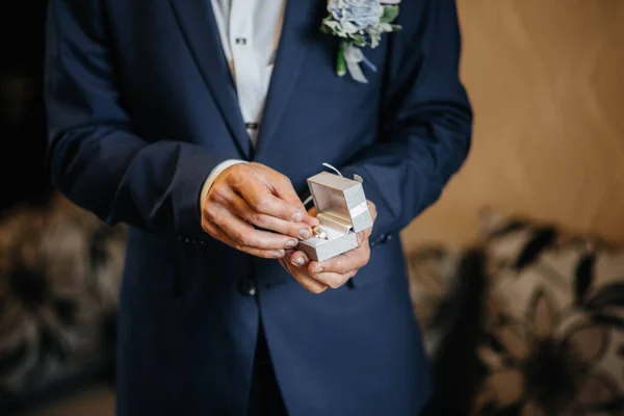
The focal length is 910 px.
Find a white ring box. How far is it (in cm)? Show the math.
Position in the image: (336, 215)
Endpoints: (329, 258), (343, 177)
Apparent size = √((343 − 329)² + (258 − 177)²) = 82 px
Physical size ≈ 9.0 cm
Distance = focal length × physical size / apparent size = 910 × 9.0 / 82 = 99.9 cm
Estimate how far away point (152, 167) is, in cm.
108.5
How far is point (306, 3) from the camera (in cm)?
111.9
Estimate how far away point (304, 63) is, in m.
1.123
